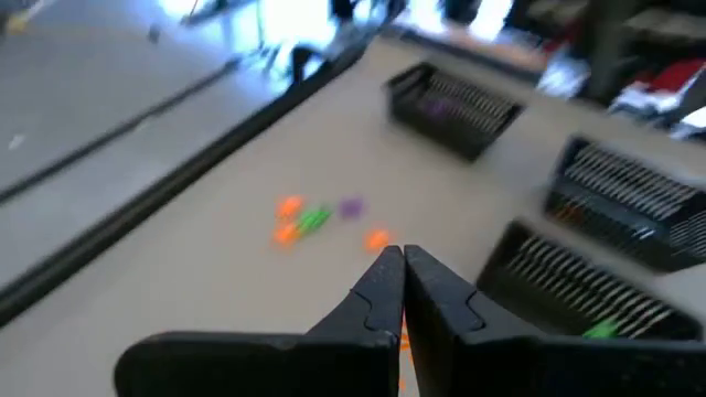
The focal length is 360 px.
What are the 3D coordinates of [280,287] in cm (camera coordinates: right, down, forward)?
(-6.4, 7.3, 30.6)

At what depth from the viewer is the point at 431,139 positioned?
1.471ft

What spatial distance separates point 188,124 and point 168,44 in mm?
899

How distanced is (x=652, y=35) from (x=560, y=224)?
0.21 m

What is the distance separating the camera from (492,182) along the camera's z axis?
42.5 centimetres

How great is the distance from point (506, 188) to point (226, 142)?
327 mm

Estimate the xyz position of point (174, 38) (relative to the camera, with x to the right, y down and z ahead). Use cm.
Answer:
(-120.7, -109.2, 236.2)

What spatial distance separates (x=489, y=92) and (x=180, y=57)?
2.28m

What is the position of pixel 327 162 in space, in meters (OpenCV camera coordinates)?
(-0.034, -0.045, 0.415)

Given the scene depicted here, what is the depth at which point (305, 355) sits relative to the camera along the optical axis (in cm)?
3.5

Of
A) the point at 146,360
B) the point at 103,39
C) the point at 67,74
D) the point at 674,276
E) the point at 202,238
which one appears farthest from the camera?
the point at 103,39

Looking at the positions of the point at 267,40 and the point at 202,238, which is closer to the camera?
the point at 202,238

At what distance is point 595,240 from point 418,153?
8.41 inches

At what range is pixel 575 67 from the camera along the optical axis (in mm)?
252

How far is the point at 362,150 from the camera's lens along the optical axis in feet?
1.43

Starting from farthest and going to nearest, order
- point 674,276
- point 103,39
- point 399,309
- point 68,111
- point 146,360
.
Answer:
1. point 103,39
2. point 68,111
3. point 674,276
4. point 399,309
5. point 146,360

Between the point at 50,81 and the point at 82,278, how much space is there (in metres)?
2.27

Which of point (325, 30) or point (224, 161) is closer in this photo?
point (224, 161)

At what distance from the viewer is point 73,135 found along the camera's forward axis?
5.399ft

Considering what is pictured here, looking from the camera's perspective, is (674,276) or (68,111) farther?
(68,111)

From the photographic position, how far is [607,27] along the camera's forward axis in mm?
218

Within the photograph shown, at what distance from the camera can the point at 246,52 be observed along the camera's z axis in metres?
2.34

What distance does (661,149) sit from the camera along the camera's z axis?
50.7 centimetres
